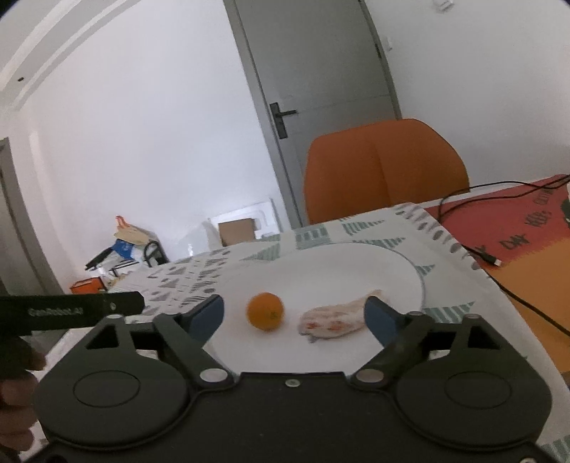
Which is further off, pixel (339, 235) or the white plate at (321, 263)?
pixel (339, 235)

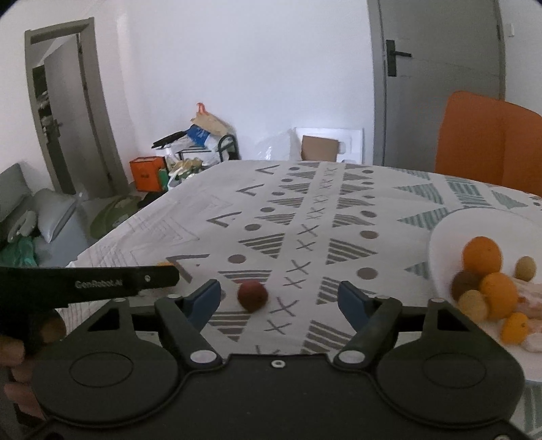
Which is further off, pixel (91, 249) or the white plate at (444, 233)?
pixel (91, 249)

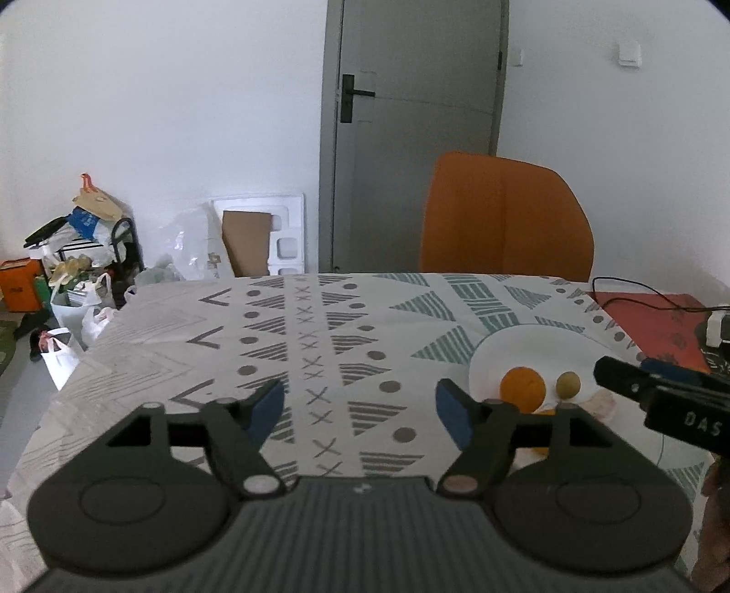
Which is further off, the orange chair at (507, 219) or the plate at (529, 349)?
the orange chair

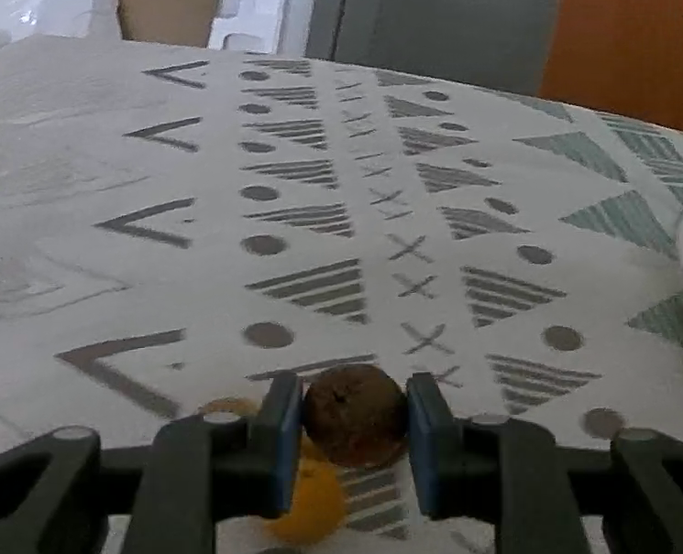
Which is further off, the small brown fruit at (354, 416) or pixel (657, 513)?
the small brown fruit at (354, 416)

